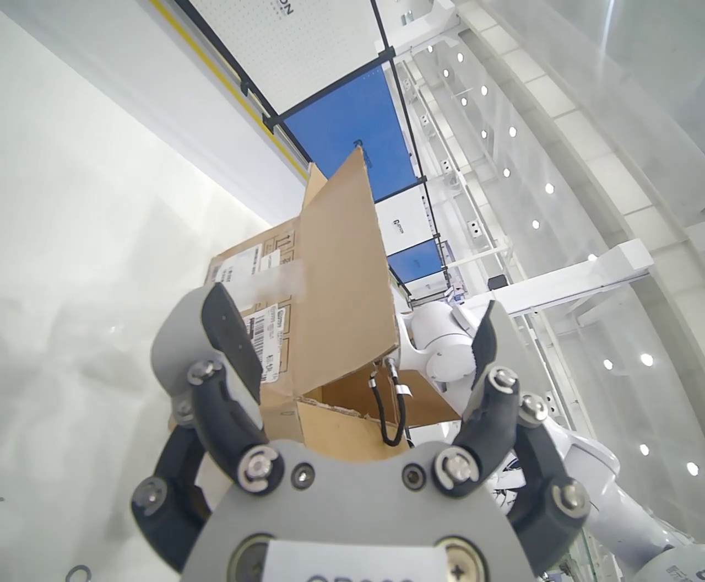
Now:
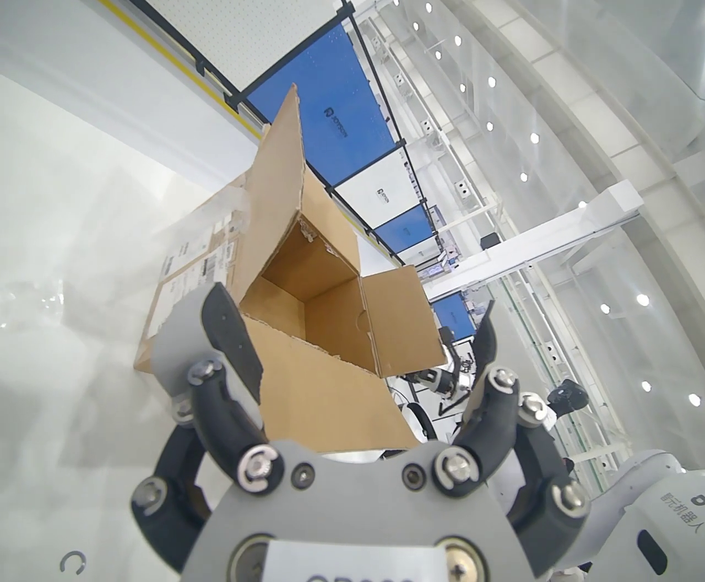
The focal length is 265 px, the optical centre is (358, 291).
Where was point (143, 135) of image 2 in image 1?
[183, 142]
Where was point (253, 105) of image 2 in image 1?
[288, 129]
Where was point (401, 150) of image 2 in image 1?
[421, 185]
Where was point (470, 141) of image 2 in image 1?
[486, 185]
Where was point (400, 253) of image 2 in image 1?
[407, 284]
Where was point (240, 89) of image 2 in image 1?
[278, 112]
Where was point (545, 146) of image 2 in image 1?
[559, 198]
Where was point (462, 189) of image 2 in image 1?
[474, 229]
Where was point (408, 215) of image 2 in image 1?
[421, 247]
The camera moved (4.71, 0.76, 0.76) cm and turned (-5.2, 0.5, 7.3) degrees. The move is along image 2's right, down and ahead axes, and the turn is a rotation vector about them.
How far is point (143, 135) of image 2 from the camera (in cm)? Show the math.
In image 1: (183, 142)
Lens distortion: too large to triangulate
Depth by eye: about 123.3 cm
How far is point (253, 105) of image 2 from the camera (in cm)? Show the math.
In image 1: (288, 129)
Lens distortion: small
Corrected for the turn = (288, 129) rotated by (5.2, -0.5, -7.3) degrees = (258, 105)
Disparity in x = 258 - 253 = 5 px, too small to triangulate
Depth by eye: about 225.0 cm
